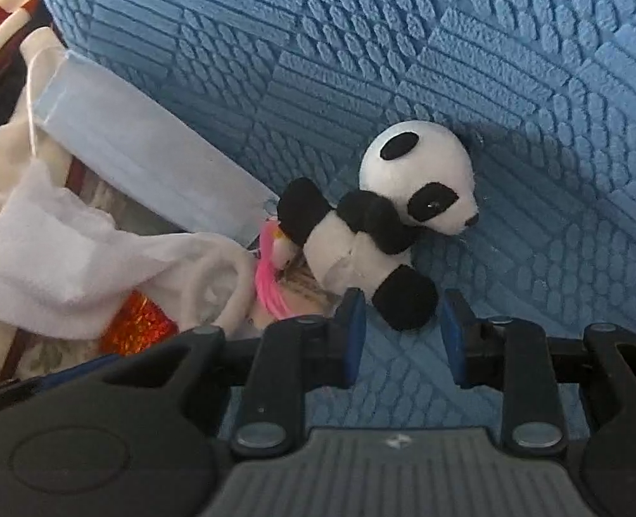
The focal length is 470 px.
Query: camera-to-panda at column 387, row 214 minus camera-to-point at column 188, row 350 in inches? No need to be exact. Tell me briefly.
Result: The panda at column 387, row 214 sits 5 in further back.
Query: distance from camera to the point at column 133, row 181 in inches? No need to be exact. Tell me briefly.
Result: 11 in.
